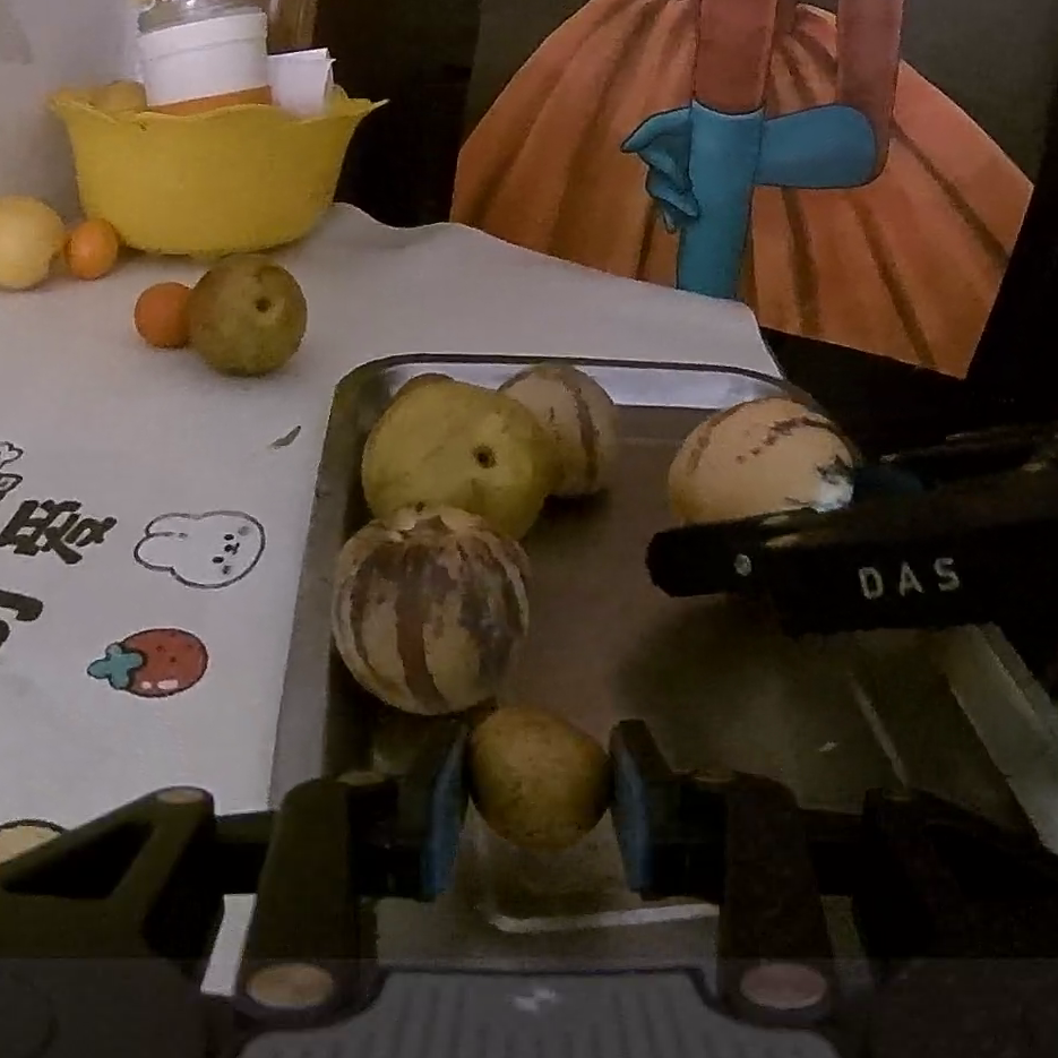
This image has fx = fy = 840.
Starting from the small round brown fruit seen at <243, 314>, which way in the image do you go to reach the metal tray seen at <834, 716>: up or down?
down

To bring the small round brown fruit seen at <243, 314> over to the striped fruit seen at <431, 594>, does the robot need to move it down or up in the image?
down

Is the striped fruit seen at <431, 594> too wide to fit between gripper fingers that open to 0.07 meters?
nope

